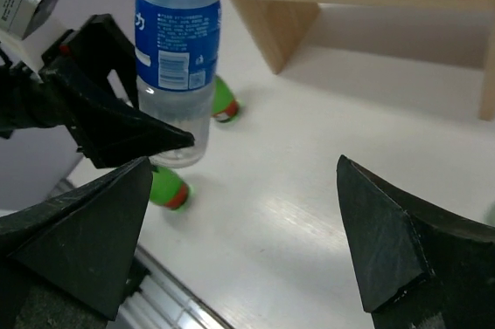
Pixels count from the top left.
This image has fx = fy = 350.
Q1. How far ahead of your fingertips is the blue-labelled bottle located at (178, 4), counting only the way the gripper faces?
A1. 4.9 inches.

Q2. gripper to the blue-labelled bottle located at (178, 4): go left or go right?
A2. Left.

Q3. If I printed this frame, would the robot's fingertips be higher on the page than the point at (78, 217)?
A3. Yes.

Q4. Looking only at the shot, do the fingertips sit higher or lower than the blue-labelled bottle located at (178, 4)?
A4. Lower.

